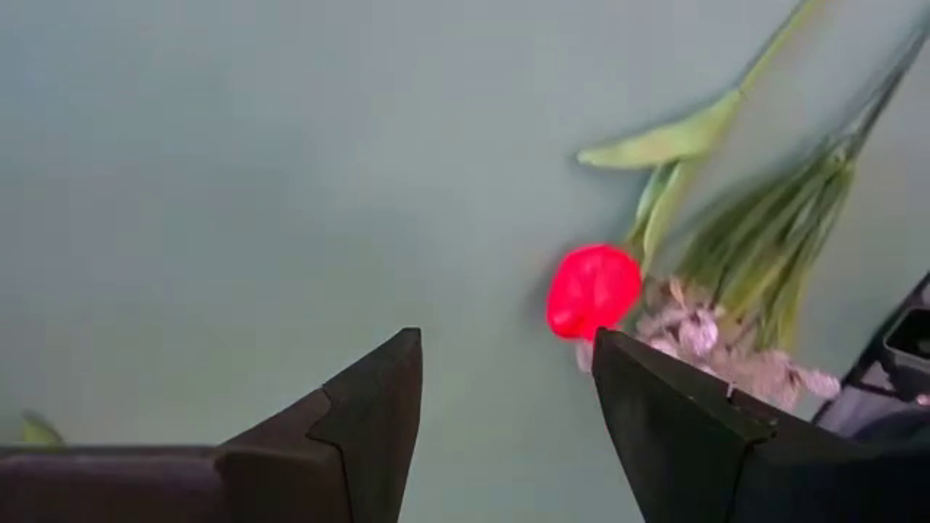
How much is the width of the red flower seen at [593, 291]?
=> Around 32 mm
